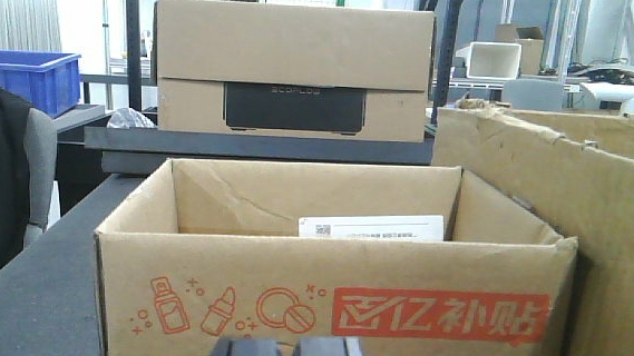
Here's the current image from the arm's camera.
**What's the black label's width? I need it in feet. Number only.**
0.3

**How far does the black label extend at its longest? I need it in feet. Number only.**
0.9

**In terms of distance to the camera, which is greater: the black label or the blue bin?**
blue bin

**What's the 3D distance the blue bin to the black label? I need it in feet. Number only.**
3.0

